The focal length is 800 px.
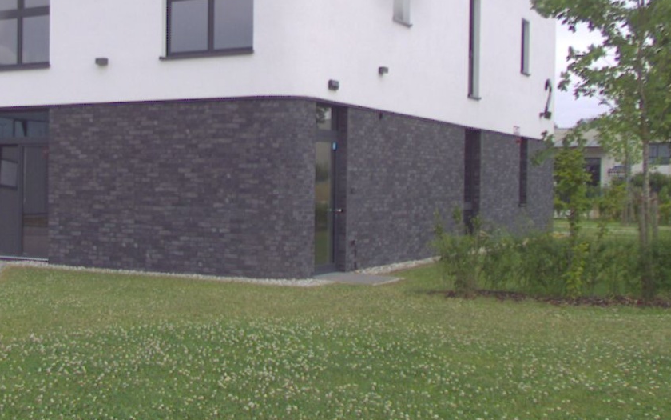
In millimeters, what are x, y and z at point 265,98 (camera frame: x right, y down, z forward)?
(-1132, -1731, 12723)

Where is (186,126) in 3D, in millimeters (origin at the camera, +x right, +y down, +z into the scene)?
(-2501, -1351, 13157)

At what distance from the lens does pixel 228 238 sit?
42.6 feet

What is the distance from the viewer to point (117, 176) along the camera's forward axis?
13.6 meters

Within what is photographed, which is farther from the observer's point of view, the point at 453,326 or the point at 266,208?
the point at 266,208

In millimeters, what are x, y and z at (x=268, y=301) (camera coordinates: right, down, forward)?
(-889, 1151, 10419)

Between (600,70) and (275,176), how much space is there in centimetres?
480

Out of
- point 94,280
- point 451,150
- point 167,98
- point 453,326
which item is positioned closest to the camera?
point 453,326

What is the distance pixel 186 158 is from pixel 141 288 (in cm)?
261

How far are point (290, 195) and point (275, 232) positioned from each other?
0.62m

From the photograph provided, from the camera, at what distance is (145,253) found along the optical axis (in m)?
13.5

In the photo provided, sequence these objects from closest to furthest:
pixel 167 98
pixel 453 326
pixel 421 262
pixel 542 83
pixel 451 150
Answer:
1. pixel 453 326
2. pixel 167 98
3. pixel 421 262
4. pixel 451 150
5. pixel 542 83

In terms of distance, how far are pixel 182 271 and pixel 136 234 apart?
107cm

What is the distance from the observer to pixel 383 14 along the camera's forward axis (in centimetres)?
1535

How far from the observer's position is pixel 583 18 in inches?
484

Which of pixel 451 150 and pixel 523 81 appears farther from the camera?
pixel 523 81

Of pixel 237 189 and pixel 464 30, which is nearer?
pixel 237 189

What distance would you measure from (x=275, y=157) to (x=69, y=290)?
12.7ft

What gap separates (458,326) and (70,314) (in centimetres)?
424

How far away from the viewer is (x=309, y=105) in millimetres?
12943

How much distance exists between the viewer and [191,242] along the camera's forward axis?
43.4ft

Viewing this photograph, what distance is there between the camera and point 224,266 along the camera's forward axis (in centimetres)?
1302

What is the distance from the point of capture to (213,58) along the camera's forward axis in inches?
511
